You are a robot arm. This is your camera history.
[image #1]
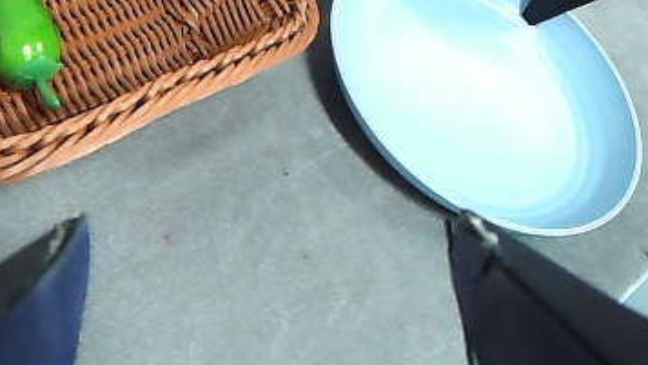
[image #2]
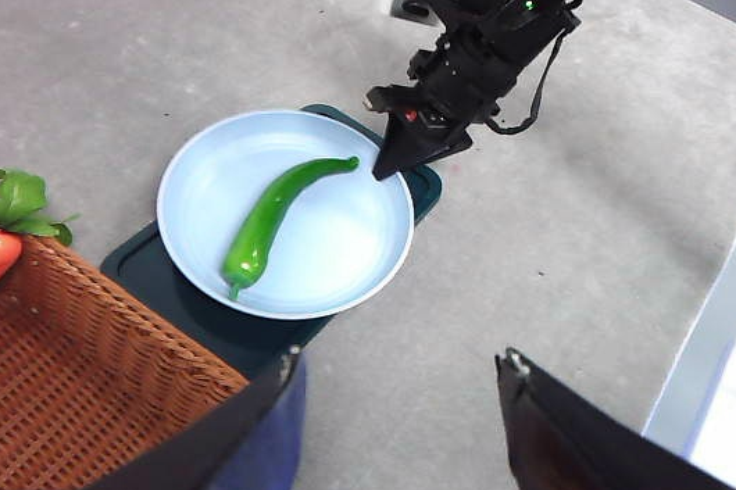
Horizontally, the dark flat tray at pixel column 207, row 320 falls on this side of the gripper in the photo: left
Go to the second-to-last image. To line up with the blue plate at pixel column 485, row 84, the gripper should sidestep right.
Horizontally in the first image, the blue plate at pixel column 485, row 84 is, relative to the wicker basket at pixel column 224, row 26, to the right.
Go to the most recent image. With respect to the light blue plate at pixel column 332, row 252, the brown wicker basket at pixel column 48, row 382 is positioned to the left in the frame.
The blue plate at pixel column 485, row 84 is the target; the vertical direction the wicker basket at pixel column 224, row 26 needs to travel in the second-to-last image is down.
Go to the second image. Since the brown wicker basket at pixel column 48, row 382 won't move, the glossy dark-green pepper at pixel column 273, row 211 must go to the left in the image to meet it.
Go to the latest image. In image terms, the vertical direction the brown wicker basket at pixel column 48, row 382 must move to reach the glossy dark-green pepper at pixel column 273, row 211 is up.
